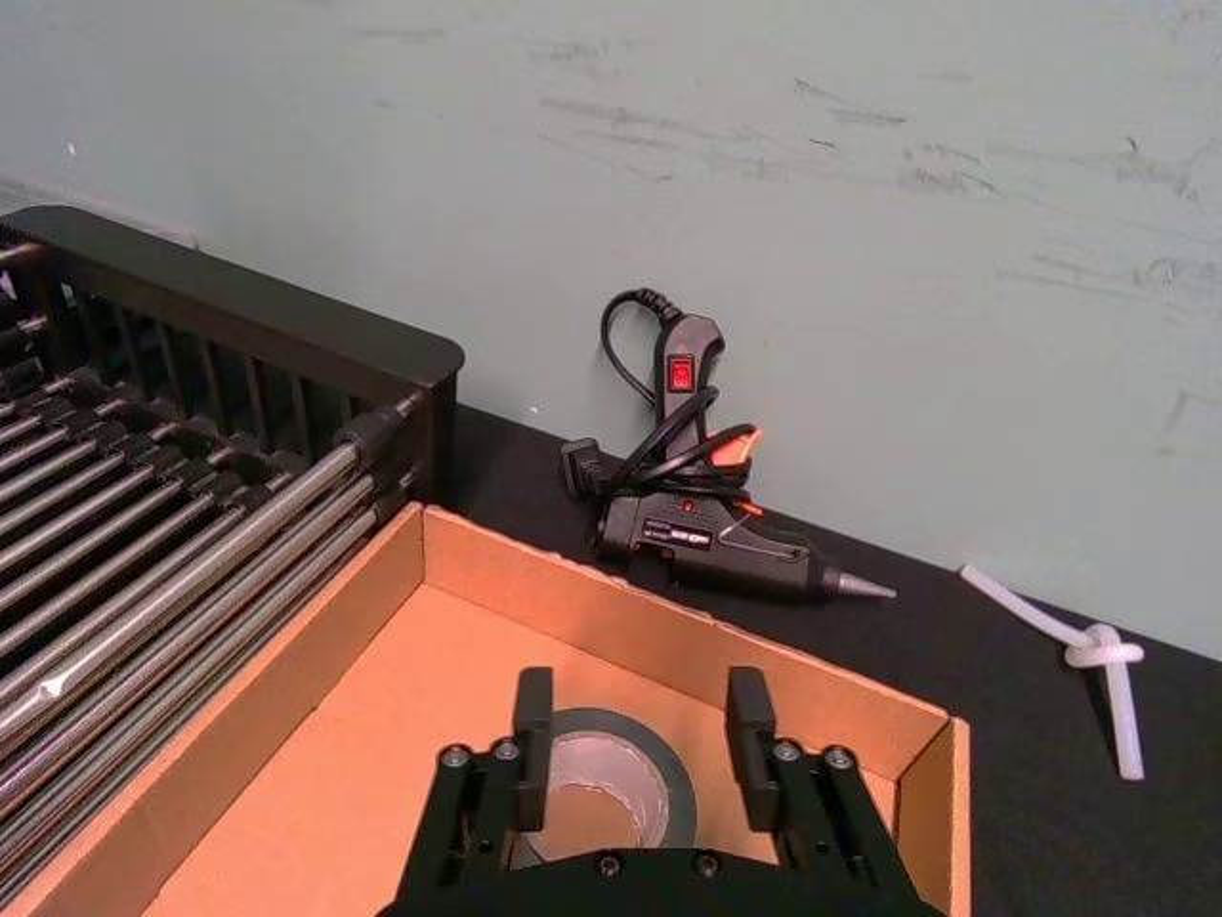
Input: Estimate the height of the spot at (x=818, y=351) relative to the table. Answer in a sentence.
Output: The spot at (x=818, y=351) is 8.8 cm above the table.
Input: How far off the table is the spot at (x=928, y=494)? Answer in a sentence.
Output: Relative to the table, the height of the spot at (x=928, y=494) is 3.7 cm.
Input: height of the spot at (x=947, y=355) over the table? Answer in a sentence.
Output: The spot at (x=947, y=355) is 10.2 cm above the table.
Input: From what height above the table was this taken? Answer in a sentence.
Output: The camera is 22.8 cm above the table.
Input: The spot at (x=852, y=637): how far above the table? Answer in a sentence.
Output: The spot at (x=852, y=637) is 0.0 cm above the table.
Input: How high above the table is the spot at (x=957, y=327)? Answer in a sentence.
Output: The spot at (x=957, y=327) is 11.4 cm above the table.
